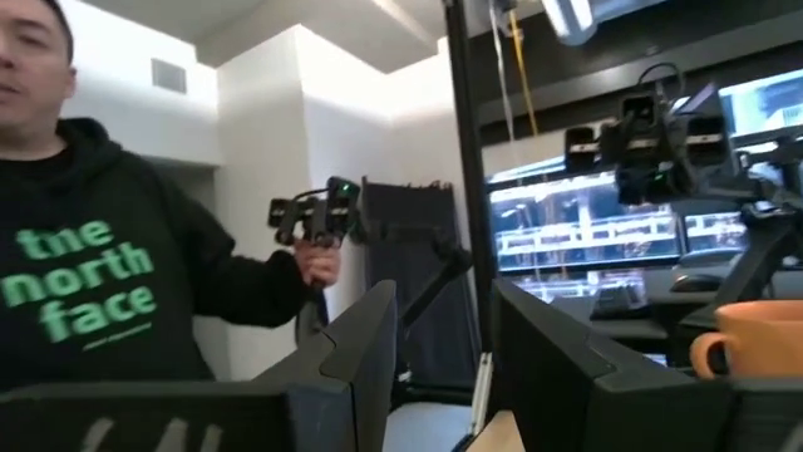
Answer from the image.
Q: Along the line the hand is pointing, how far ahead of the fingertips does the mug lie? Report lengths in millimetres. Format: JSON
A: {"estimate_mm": 154}
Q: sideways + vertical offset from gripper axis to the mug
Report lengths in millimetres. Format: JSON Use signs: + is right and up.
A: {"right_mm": 246, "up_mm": -122}
